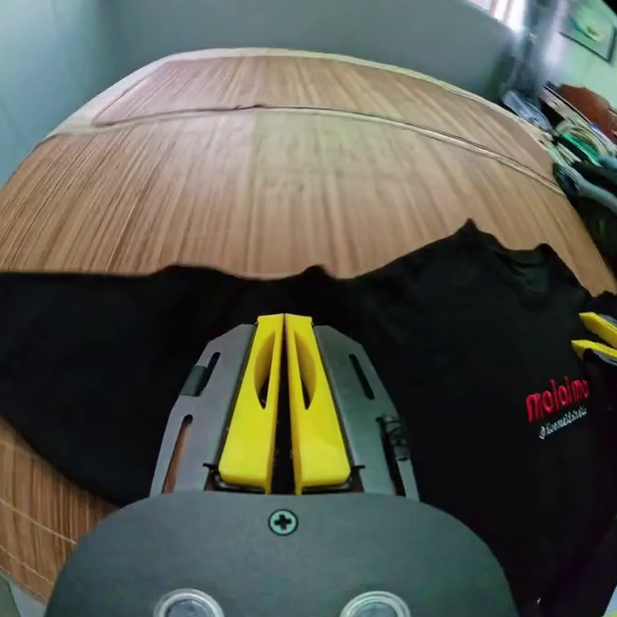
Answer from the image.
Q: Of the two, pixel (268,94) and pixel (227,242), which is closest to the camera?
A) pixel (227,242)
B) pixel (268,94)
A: A
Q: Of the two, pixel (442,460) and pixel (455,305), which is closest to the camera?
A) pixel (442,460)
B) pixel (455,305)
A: A
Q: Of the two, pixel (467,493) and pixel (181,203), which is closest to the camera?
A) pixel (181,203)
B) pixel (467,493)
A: B
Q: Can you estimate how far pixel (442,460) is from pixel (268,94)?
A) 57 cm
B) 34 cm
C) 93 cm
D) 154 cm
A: C
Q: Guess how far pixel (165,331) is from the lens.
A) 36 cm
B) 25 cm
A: B
